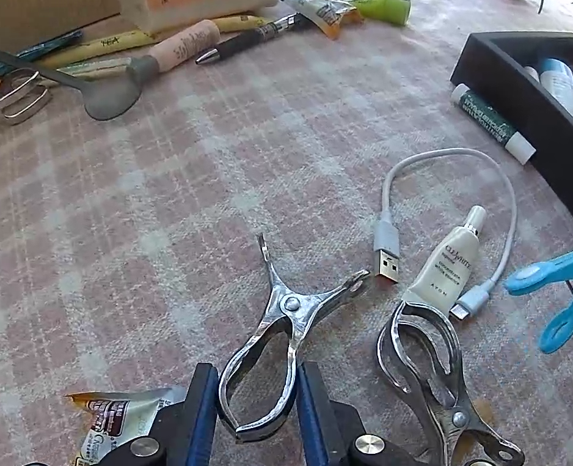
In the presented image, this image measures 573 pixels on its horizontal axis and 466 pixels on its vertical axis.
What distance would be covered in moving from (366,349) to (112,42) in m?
0.265

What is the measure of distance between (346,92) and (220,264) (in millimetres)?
142

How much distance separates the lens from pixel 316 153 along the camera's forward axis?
0.199 meters

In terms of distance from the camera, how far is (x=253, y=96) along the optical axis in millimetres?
219

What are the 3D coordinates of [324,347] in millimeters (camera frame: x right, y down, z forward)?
(16, 46, 147)

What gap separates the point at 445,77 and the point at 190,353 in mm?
263

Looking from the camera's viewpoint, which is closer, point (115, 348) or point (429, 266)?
point (115, 348)

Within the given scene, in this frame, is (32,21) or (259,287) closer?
(259,287)

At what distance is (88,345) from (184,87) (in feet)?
0.533

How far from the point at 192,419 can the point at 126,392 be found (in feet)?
0.168

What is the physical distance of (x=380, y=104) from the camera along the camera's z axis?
0.227 m

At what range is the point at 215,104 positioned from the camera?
21.2 cm

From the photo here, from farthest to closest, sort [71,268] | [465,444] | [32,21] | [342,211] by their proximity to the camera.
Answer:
1. [32,21]
2. [342,211]
3. [71,268]
4. [465,444]

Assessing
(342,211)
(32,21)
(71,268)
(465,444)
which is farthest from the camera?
(32,21)

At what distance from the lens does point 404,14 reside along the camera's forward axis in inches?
10.99

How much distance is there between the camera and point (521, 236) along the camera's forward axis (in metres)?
0.188

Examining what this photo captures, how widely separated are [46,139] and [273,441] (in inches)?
8.26

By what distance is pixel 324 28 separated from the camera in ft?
0.865

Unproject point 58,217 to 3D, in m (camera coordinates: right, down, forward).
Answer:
(-0.115, -0.011, 0.166)

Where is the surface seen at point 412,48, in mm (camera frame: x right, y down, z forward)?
(104, -153, 271)

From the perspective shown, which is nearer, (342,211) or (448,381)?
(448,381)

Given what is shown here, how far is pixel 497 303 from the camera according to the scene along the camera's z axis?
165 mm

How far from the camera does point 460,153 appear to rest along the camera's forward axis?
21.3 centimetres
